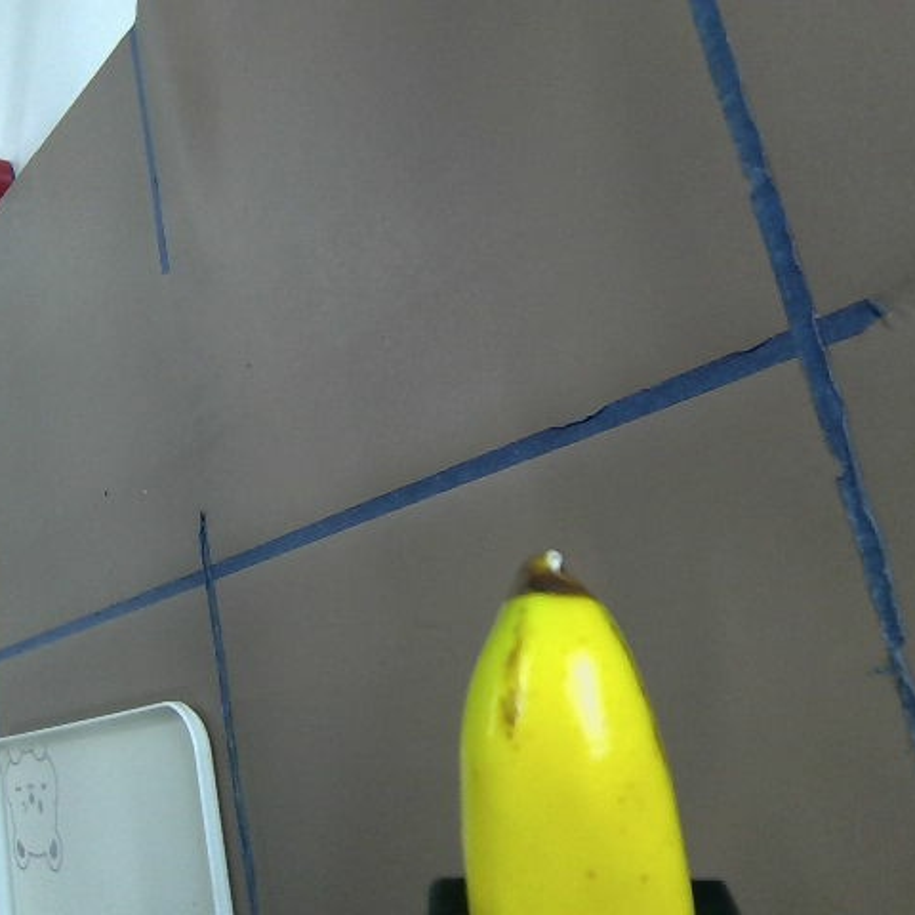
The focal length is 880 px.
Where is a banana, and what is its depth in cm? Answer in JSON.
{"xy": [570, 820], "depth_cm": 12.6}
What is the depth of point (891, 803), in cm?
27.8
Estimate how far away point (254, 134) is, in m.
0.525
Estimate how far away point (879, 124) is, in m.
0.283
